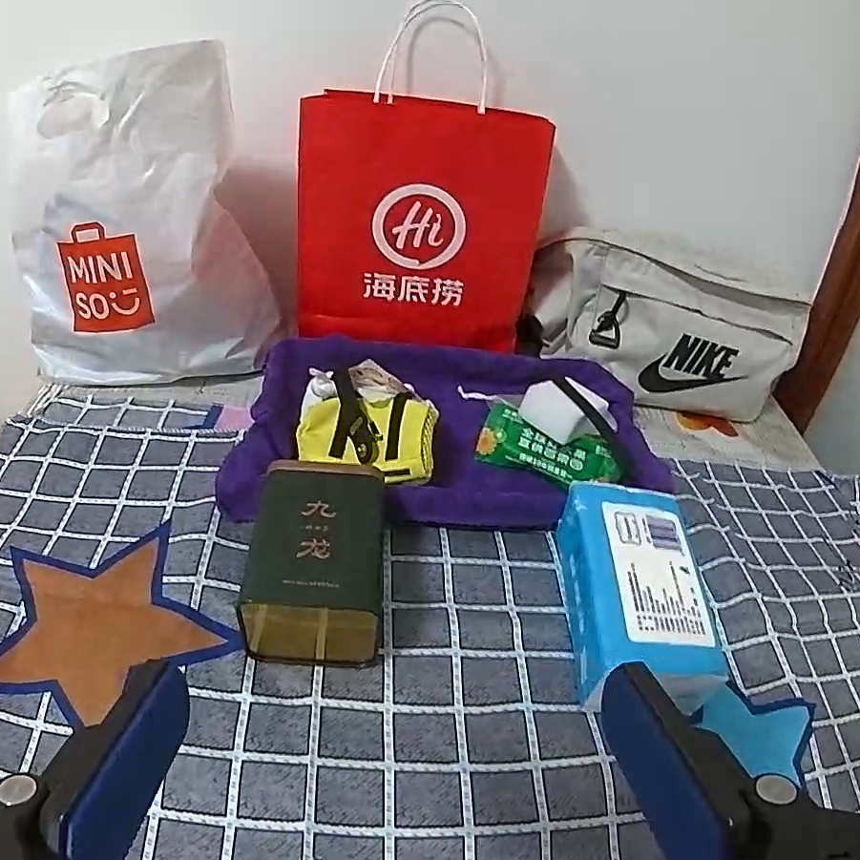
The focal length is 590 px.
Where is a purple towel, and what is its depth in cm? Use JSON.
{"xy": [465, 495], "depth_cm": 42.7}
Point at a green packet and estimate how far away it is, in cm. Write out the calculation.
Position in the image: (508, 444)
Edge pixels: (482, 428), (619, 474)
Apparent size = sqrt((619 - 482)**2 + (474 - 428)**2) = 145 px
Actual size ~ 12.5 cm
Depth = focal length * actual size / apparent size = 590 * 12.5 / 145 = 50.9 cm
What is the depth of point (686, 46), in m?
0.442
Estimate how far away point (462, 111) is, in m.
0.422
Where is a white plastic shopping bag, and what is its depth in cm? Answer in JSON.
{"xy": [147, 284], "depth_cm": 43.8}
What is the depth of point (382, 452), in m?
0.451
